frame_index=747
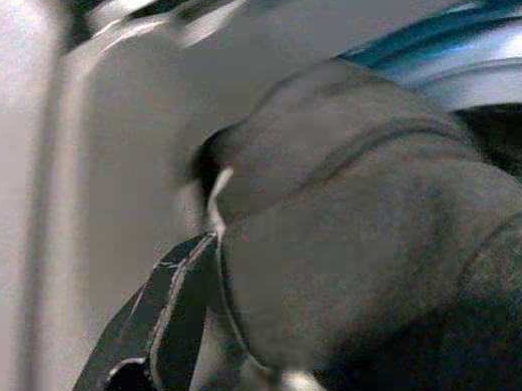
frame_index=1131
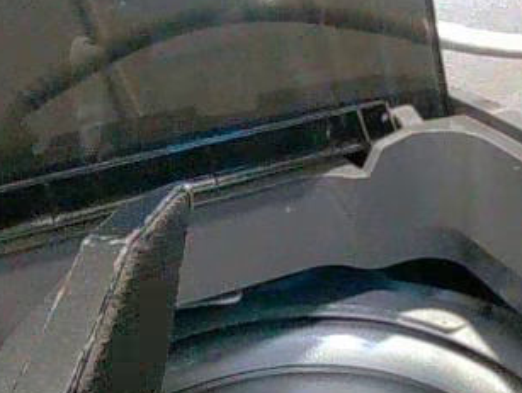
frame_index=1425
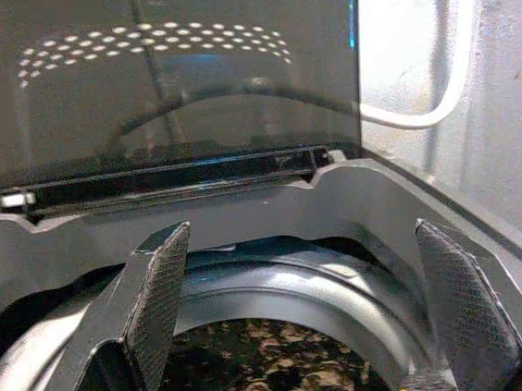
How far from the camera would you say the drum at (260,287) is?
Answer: 506 mm
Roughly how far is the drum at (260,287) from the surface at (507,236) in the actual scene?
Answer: 313 mm
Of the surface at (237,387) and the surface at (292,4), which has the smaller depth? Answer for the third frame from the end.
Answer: The surface at (237,387)
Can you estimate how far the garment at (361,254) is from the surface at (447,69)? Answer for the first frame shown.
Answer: 329 mm
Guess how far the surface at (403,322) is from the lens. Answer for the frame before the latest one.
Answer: 473 mm
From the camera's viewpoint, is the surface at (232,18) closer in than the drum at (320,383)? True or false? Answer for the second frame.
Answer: True
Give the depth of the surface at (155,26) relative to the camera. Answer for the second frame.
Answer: 415 mm
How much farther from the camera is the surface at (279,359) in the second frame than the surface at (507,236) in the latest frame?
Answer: 259 mm
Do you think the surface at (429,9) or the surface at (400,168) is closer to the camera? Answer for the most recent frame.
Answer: The surface at (400,168)
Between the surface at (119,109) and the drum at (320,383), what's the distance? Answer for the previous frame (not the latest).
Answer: 248 mm
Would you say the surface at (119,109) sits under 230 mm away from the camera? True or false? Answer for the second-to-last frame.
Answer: False
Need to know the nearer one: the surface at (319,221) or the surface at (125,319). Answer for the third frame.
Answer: The surface at (125,319)
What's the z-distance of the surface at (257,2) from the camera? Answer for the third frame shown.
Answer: 368 mm
